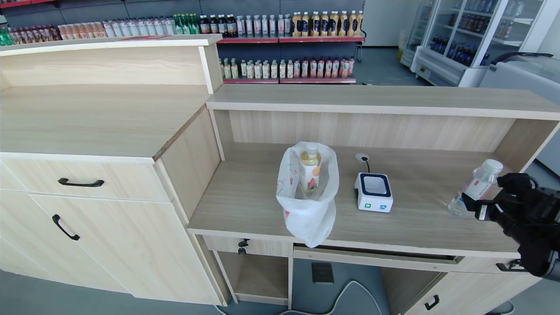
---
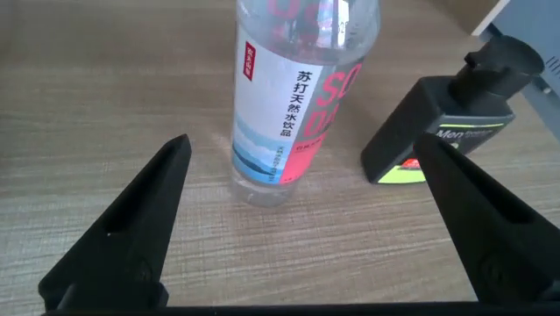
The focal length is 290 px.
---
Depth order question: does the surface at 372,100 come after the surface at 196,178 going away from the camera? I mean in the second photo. Yes.
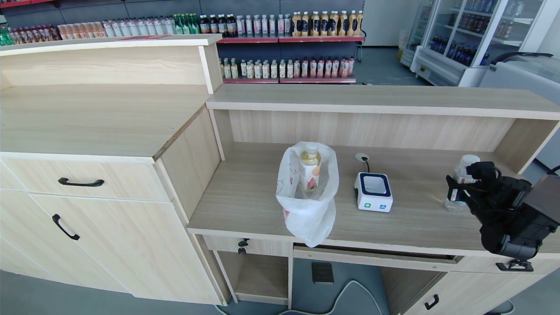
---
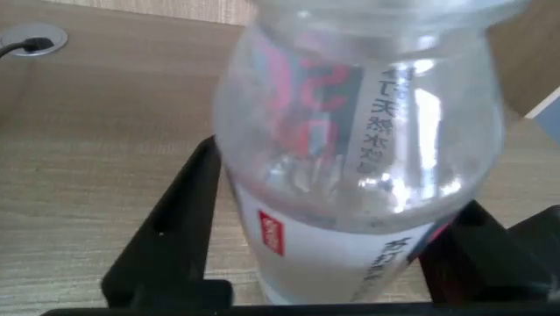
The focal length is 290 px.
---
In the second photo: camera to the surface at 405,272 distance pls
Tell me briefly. 0.227 m from the camera.
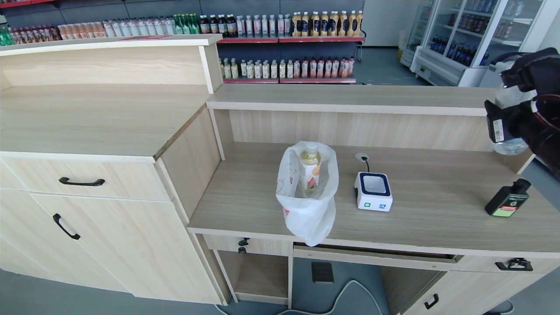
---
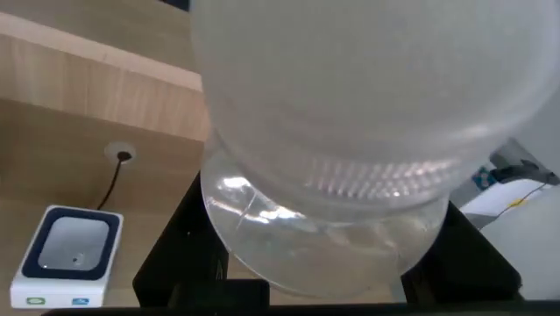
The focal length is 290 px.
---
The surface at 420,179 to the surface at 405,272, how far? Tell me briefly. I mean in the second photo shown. The distance is about 0.081 m.
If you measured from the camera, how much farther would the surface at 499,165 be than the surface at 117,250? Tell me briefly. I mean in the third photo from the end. The surface at 499,165 is 0.131 m farther back.
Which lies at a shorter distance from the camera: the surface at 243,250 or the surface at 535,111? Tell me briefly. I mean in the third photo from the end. The surface at 243,250.
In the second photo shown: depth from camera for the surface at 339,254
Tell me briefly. The camera is 0.225 m from the surface at 339,254.
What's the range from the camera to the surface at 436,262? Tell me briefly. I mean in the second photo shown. Looks like 0.236 m.
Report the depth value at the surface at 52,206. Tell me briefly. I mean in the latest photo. Close to 0.410 m.
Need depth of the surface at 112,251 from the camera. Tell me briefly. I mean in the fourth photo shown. 0.173 m or so.
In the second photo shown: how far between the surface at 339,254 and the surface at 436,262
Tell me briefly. Roughly 0.084 m.
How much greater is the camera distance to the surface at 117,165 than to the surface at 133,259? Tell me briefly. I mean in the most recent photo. It's 0.087 m farther away.
